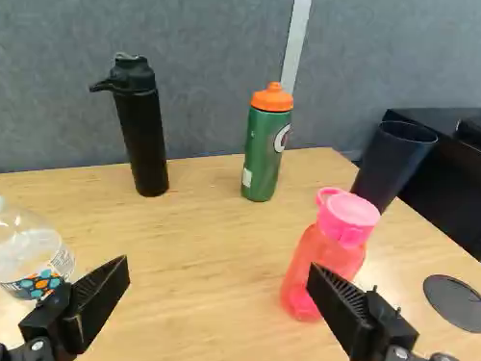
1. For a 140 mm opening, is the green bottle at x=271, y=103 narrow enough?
Yes
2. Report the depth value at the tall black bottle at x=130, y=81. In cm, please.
Around 34.8 cm
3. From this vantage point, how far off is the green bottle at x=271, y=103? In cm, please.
Around 36.9 cm
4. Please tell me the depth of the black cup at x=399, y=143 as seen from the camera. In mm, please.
Around 353 mm
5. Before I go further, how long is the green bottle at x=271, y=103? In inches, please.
Around 8.6 in
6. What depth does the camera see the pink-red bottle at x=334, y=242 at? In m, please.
Around 0.212 m
